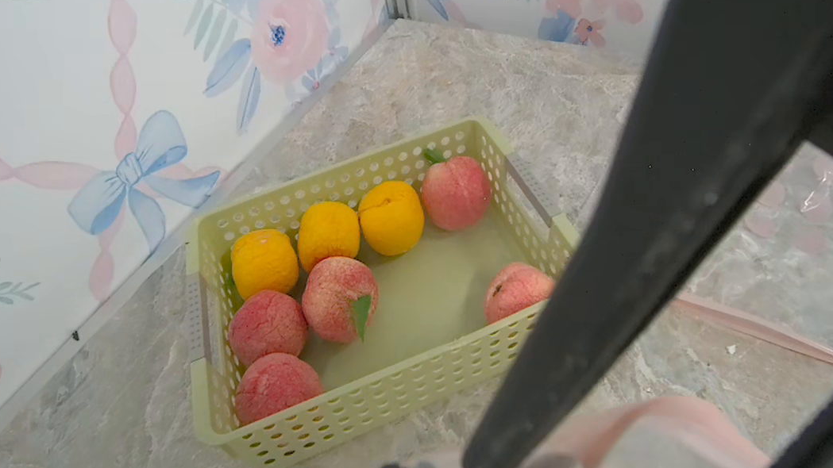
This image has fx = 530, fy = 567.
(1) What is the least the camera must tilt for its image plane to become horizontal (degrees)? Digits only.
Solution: 42
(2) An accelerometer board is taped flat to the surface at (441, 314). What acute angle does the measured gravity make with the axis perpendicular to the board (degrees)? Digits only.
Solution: 1
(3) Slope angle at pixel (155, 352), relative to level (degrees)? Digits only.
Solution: 0
